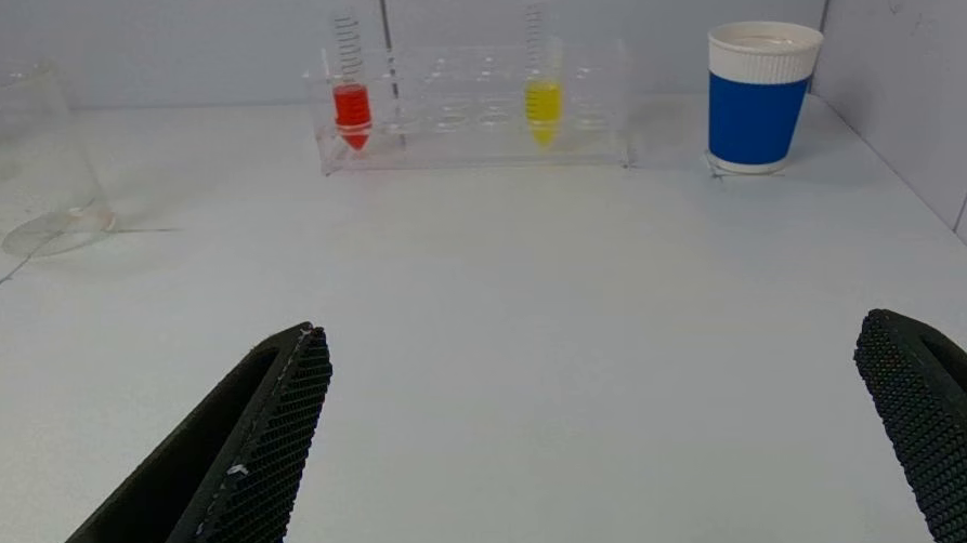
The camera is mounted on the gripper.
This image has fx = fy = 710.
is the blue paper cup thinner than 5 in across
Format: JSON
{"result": true}

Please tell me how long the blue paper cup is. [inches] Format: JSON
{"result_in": 4.4}

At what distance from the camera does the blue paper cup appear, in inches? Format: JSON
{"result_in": 18.1}

